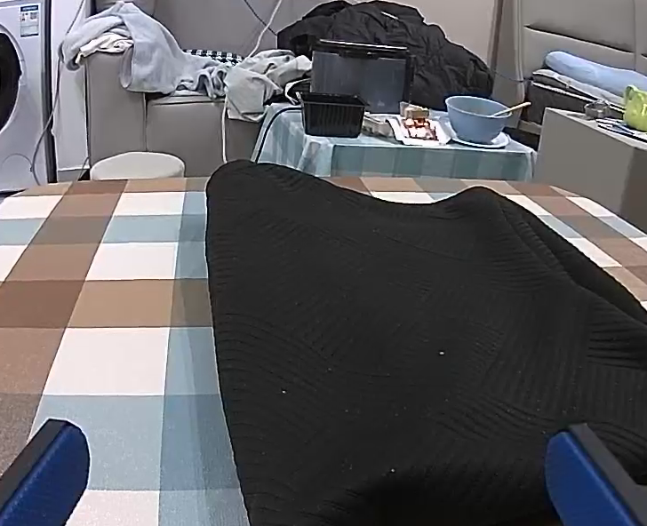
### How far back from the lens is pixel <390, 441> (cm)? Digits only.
24.1

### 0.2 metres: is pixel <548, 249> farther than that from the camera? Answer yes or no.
yes

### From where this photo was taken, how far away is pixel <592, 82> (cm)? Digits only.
291.3

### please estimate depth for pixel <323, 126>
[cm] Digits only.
139.2

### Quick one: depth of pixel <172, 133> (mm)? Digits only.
1946

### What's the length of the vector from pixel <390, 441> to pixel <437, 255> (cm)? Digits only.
20.8

